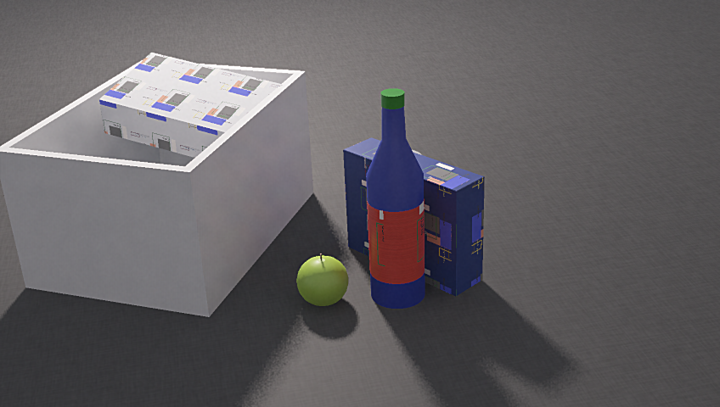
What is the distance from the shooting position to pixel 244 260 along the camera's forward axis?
1.390 metres

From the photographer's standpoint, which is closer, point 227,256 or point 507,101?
point 227,256

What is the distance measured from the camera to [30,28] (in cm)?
264.9

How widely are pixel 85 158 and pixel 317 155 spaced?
0.596 meters

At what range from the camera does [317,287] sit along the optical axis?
127.2cm

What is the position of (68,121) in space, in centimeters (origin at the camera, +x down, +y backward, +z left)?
(-12.3, -141.8, 43.9)

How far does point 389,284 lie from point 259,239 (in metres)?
0.251

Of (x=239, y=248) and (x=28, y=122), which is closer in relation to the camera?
(x=239, y=248)

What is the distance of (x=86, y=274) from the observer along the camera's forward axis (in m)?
1.335

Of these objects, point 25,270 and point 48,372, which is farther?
point 25,270

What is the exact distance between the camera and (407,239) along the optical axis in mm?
1249

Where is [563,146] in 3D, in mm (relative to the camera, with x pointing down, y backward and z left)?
(-107, -1766, -381)

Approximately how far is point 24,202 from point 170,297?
0.244 metres

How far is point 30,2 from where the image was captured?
9.544ft

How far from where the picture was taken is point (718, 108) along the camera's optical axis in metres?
1.901

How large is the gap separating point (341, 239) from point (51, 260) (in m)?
0.433

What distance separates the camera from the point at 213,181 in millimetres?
1264
